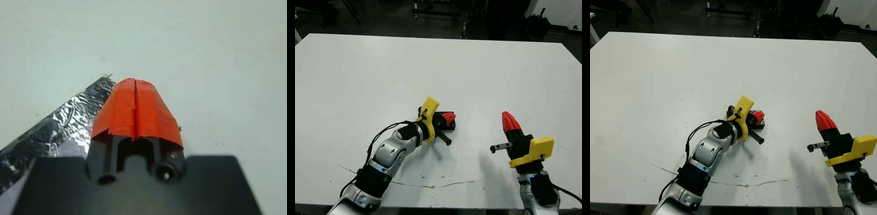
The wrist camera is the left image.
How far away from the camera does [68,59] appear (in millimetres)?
158

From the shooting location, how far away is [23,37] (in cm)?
16.1

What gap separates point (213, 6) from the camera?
269 mm

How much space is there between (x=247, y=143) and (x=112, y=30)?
138mm

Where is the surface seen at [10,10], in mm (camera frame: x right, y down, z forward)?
(-107, -78, 176)

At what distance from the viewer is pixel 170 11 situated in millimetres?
236

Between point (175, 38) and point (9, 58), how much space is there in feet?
0.450

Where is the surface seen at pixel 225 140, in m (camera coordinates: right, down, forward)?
(0.054, 0.022, 0.150)

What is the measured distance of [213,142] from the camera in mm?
146

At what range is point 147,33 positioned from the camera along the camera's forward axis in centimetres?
20.2

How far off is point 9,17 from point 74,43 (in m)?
0.056

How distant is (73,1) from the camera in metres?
0.205

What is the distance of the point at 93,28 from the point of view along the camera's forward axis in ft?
0.614

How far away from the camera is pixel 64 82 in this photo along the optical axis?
0.473 feet

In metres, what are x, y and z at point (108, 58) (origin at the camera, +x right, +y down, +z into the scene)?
(-0.026, -0.037, 0.169)

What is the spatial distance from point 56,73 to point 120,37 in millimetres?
68

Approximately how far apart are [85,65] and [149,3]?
0.398 feet
